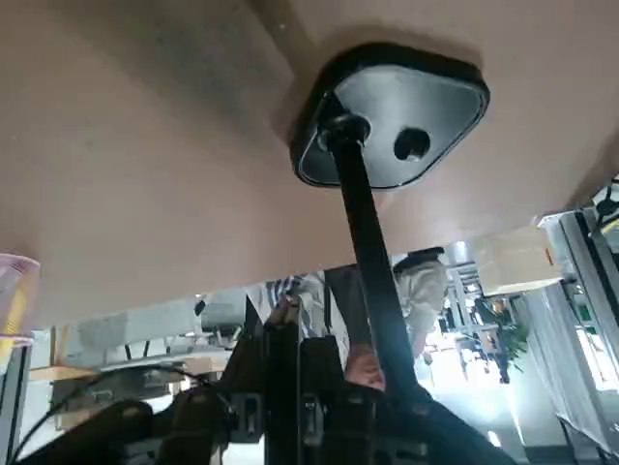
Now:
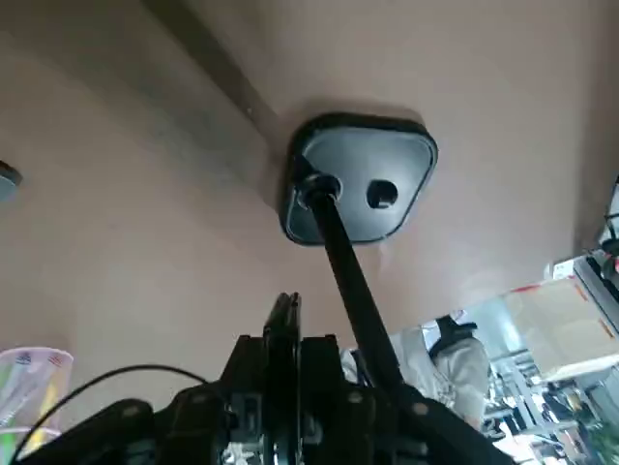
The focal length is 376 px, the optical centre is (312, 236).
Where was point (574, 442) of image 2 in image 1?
[490, 339]
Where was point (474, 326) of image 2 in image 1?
[441, 251]
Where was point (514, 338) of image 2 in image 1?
[463, 252]
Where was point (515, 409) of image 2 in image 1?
[449, 310]
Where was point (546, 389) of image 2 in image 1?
[479, 296]
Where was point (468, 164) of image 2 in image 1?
[508, 117]
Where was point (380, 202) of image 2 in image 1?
[410, 155]
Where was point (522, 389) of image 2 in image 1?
[459, 295]
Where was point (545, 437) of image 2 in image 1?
[469, 335]
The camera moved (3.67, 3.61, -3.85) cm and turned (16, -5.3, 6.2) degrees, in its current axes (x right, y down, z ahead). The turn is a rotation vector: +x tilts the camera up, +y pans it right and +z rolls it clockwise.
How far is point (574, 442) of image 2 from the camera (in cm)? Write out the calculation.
Same point in image 1: (490, 339)
Lens distortion: small
With the camera's turn undone = (490, 339) rotated by (-16, 5.3, -6.2) degrees = (579, 448)
Shift in y = 448 - 442 = 6 px, too small to triangulate
Depth: about 407.0 cm
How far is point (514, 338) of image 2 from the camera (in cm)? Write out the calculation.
Same point in image 1: (463, 252)
Lens distortion: small
With the camera's turn undone = (463, 252) rotated by (-16, 5.3, -6.2) degrees = (521, 344)
Shift in x = 521 - 514 = 7 px, too small to triangulate
Depth: about 368.6 cm
